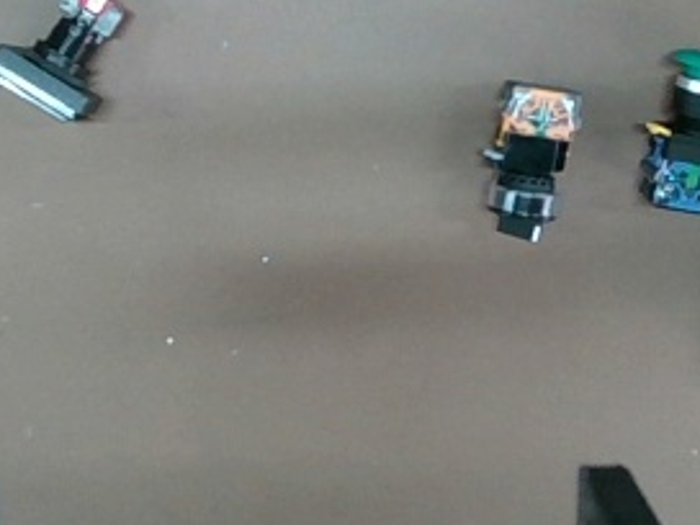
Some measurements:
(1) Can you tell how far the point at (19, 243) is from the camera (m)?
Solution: About 0.515 m from the camera.
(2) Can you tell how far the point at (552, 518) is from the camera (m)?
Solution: About 0.563 m from the camera.
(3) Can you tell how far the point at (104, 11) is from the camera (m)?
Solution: About 0.463 m from the camera.
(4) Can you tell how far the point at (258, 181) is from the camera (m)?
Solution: About 0.505 m from the camera.
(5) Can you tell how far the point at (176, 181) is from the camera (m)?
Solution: About 0.505 m from the camera.
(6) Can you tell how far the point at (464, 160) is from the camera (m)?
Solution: About 0.503 m from the camera.
